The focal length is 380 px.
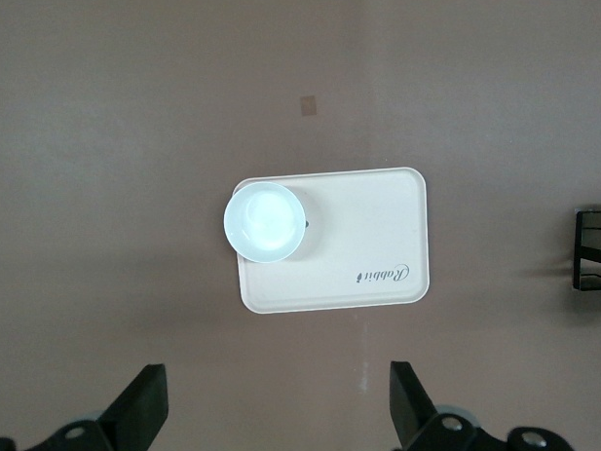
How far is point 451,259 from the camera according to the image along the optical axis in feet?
2.02

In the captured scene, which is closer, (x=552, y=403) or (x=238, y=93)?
(x=238, y=93)

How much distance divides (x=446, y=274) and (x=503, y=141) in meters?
0.23

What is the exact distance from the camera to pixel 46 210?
1.996ft

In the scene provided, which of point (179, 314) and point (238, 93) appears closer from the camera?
point (238, 93)

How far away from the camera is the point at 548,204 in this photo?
1.982 feet

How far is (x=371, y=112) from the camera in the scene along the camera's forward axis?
1.933 feet

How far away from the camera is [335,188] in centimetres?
60.2

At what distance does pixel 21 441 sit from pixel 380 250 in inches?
27.33

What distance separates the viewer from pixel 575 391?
0.64 m

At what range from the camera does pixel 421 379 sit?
0.64m

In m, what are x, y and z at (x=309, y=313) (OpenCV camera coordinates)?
(0.015, 0.145, 0.625)

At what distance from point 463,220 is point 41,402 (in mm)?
773

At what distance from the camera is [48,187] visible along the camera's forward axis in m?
0.60

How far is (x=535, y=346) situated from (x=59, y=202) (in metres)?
0.82

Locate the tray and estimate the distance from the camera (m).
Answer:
[369, 233], 0.609 m

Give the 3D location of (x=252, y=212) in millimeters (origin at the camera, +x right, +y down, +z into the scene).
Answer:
(-74, -20, 589)

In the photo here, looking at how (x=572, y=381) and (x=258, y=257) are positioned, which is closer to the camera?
(x=258, y=257)
